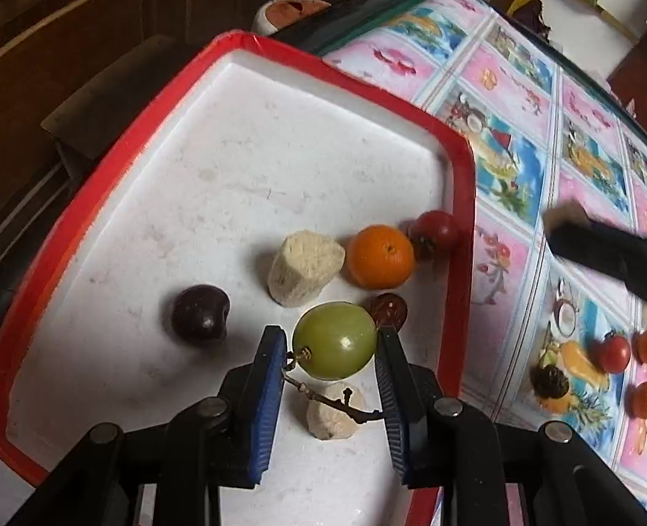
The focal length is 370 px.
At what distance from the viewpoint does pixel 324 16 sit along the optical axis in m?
0.351

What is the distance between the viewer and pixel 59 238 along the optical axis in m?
0.143

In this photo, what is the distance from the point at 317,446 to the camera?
0.163 metres

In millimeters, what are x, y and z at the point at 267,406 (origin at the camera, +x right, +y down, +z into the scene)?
(-14, 35, 86)

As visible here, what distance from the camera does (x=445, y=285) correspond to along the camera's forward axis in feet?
0.708

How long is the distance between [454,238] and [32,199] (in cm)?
103.9

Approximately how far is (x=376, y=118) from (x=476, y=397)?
0.692ft

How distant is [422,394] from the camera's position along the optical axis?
8.7cm

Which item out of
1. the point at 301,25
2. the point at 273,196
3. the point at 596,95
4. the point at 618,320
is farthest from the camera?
the point at 596,95

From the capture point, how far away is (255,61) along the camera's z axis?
0.816ft

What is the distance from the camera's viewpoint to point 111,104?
0.573 meters

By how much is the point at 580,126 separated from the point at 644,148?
0.260 metres

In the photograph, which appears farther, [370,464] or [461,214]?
[461,214]

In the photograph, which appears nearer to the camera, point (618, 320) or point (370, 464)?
point (370, 464)

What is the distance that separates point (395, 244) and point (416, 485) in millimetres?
137

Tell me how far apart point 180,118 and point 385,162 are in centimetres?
14.6

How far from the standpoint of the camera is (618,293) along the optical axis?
0.282 meters

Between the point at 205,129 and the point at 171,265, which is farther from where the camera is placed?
the point at 205,129

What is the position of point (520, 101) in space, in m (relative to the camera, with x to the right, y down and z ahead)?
(0.244, -0.196, 0.380)

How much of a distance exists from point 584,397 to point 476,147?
0.778 feet

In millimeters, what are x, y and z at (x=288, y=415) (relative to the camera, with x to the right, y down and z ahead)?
(-17, 73, 166)

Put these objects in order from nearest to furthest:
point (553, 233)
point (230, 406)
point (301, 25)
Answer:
point (230, 406)
point (553, 233)
point (301, 25)

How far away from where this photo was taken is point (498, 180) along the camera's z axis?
0.297 meters
